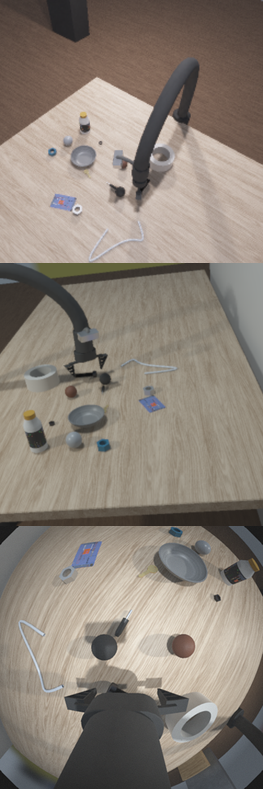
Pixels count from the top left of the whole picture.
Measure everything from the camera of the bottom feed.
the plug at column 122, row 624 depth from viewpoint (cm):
16.1
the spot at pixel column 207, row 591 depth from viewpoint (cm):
16.2
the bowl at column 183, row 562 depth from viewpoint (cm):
14.6
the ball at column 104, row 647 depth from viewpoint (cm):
13.8
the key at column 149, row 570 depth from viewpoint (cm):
15.2
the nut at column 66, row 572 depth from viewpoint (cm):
14.0
